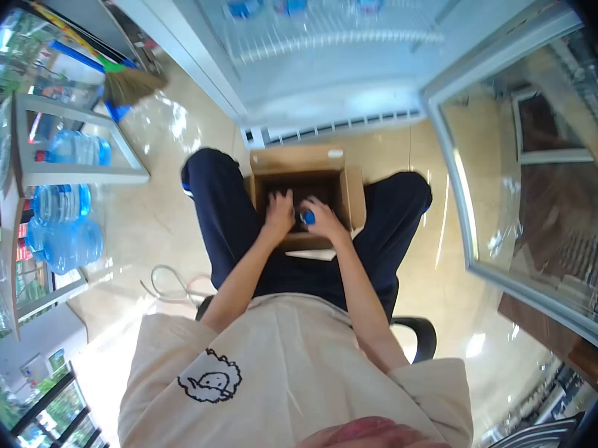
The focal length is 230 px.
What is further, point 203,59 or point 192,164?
point 192,164

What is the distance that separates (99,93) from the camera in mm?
755

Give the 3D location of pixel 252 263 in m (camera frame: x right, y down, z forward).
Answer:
(-0.094, 0.080, 0.458)

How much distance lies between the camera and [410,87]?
0.574 m

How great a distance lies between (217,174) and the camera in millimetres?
464

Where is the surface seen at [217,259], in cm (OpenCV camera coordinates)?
(-18.2, 8.0, 48.6)

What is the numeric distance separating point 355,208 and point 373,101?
13.11 inches

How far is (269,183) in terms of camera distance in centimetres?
84.2

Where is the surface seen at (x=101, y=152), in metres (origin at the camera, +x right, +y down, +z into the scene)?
(-0.998, -0.367, 0.800)

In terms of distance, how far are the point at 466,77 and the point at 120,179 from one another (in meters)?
1.450

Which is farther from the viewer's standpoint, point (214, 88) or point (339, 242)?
point (339, 242)

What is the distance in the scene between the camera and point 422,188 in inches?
19.13

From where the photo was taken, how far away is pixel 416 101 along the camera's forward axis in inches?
23.08

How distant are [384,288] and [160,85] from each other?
4.159ft

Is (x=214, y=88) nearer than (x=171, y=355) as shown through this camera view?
No

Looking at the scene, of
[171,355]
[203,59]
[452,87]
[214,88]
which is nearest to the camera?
[171,355]

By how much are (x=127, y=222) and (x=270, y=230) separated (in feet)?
3.047

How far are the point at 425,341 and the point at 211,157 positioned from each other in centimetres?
69.0

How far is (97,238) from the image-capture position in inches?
35.08

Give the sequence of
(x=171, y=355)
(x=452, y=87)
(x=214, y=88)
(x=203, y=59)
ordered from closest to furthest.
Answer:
(x=171, y=355)
(x=203, y=59)
(x=214, y=88)
(x=452, y=87)

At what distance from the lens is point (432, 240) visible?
0.952m

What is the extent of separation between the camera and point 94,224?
34.69 inches

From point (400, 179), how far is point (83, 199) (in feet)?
4.932
